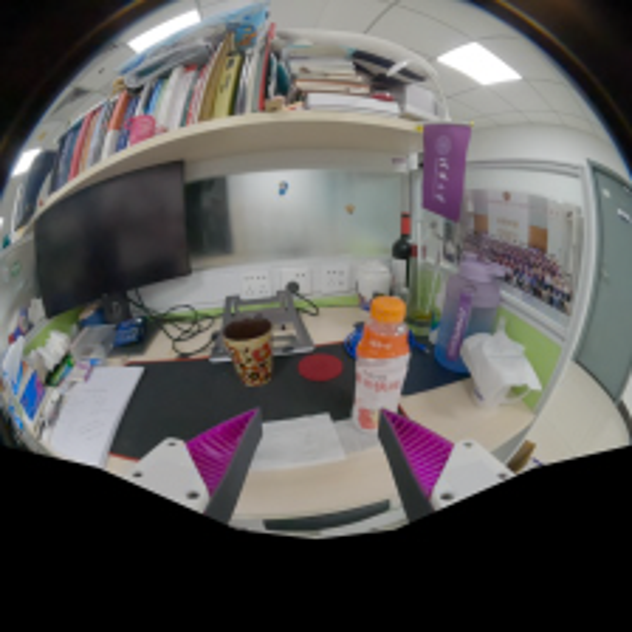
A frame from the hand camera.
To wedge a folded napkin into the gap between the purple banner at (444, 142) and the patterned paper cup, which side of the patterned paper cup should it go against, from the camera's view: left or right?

Right.

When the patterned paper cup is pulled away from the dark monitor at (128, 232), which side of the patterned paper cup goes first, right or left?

Right.

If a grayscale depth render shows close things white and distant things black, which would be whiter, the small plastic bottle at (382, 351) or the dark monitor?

The small plastic bottle.

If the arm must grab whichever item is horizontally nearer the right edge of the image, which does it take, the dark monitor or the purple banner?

The purple banner.

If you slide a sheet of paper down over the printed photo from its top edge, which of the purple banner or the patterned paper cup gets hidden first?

The purple banner.

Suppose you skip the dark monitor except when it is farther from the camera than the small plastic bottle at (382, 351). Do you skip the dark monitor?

No.

